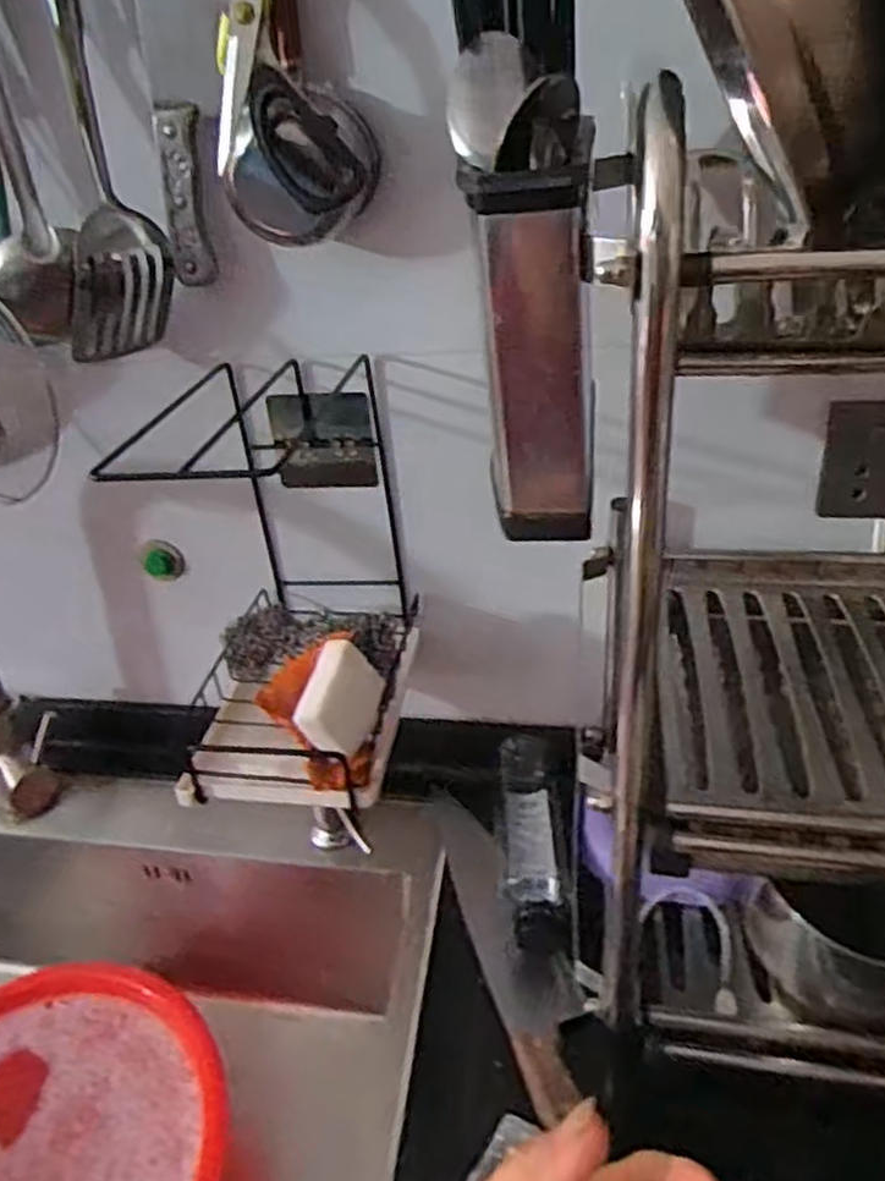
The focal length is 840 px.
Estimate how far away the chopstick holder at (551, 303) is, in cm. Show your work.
Endpoints: (543, 169), (583, 540)
Physical size ≈ 15.7 cm
Apparent size = √((583 − 543)² + (540 − 169)²) = 373 px
Distance from the camera = focal length × physical size ÷ apparent size = 840 × 15.7 ÷ 373 = 35.4 cm
